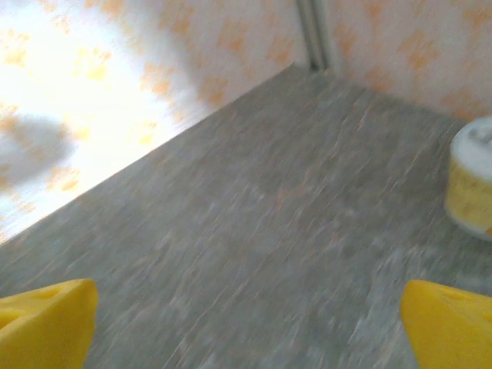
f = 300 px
| the yellow-labelled tin can offset from the fingertips along pointing direction (meters) | 0.125 |
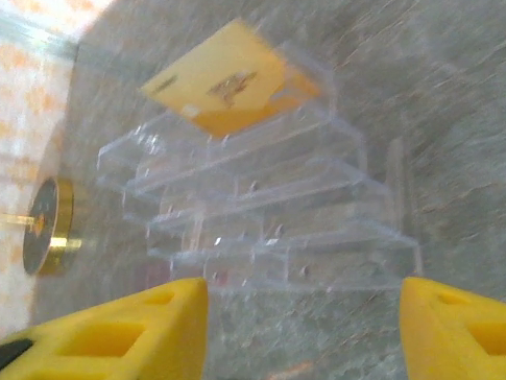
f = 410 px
| the gold card at 231,84 offset from the fingertips along pointing direction (meters) | 0.132 |
